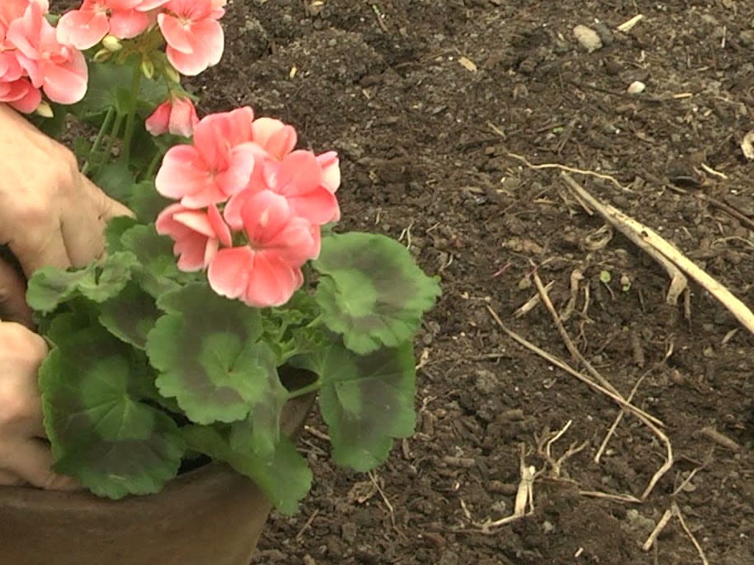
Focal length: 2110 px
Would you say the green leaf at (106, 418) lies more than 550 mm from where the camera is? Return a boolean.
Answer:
True
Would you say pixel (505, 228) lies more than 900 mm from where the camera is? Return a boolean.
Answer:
True
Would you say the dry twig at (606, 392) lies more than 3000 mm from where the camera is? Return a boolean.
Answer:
False
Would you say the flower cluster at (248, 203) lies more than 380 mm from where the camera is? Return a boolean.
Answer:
True
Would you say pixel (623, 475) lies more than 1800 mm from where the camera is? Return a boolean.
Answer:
False
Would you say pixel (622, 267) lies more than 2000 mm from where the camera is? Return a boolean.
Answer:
False
